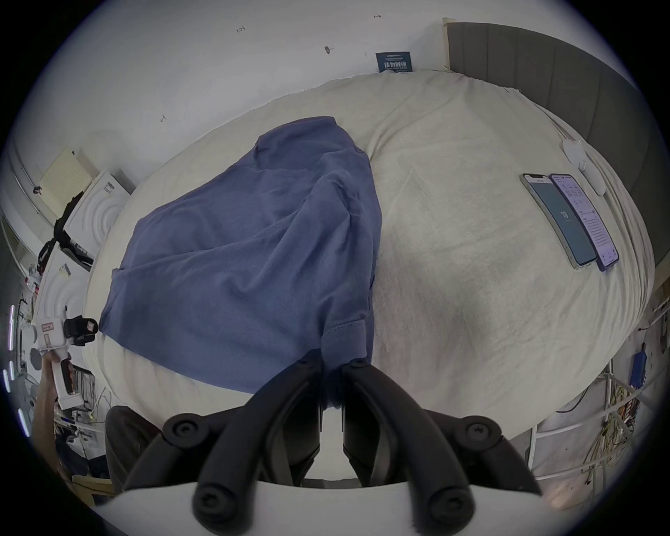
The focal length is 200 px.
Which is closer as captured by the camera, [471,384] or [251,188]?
[471,384]

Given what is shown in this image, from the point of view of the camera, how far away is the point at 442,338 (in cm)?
12.4

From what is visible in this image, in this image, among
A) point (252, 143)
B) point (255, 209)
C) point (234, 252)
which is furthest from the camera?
point (252, 143)

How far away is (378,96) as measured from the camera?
1.167 feet

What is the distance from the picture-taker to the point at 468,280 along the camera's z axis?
5.41 inches

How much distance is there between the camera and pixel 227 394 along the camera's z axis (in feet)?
0.49

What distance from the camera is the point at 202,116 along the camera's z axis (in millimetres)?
717

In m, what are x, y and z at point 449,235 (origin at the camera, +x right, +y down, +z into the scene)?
(0.105, -0.030, 0.160)

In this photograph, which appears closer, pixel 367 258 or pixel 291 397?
pixel 291 397

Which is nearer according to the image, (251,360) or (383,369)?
(383,369)

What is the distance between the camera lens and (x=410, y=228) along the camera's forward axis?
0.17 meters

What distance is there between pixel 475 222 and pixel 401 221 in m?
0.08

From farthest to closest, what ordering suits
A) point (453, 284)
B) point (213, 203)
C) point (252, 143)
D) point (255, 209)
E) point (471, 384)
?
point (252, 143) → point (213, 203) → point (255, 209) → point (453, 284) → point (471, 384)

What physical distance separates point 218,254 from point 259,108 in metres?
0.81

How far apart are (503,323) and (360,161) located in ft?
0.73

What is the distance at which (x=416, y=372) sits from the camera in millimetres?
119

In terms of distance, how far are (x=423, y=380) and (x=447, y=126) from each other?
0.35m

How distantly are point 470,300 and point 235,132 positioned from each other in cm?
71.7

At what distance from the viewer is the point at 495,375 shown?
0.10 meters

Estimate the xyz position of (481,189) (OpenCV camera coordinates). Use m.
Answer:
(0.167, -0.090, 0.175)

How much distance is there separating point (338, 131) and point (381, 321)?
26.8 cm

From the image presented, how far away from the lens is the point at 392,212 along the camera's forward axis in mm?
187

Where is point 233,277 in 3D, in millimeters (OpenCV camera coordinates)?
(-105, 10, 188)
